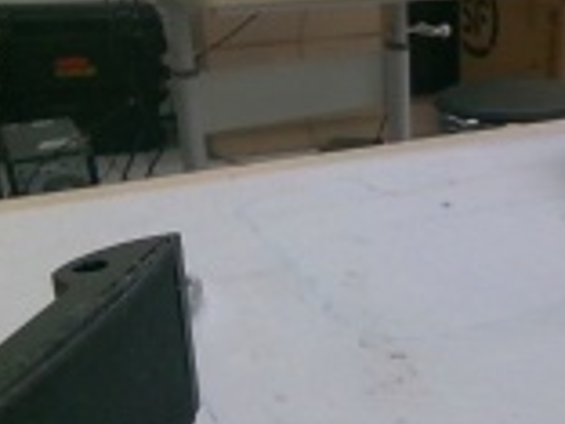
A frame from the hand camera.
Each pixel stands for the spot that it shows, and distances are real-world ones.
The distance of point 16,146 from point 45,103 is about 1.00m.
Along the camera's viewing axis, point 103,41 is 2.64m out.
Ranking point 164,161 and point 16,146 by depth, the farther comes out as point 164,161.
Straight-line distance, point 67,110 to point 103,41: 0.26m.
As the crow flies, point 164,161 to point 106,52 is 0.38m.
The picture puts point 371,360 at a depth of 0.26m.
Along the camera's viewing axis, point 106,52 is 2.65m out.
